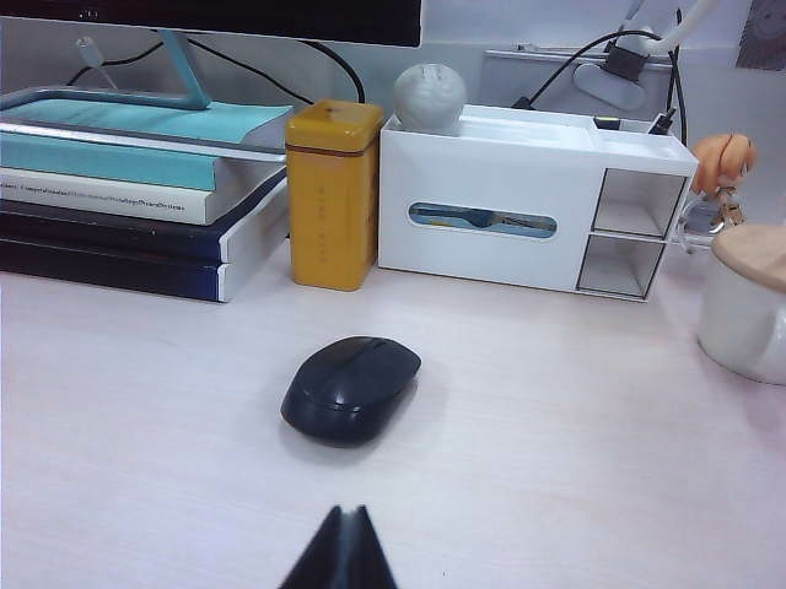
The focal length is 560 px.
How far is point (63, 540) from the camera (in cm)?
25.2
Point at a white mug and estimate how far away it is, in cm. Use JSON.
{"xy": [749, 304], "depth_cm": 35.5}
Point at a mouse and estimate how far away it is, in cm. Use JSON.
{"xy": [353, 388], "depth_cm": 30.7}
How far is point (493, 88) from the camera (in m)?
0.570
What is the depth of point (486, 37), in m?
0.556
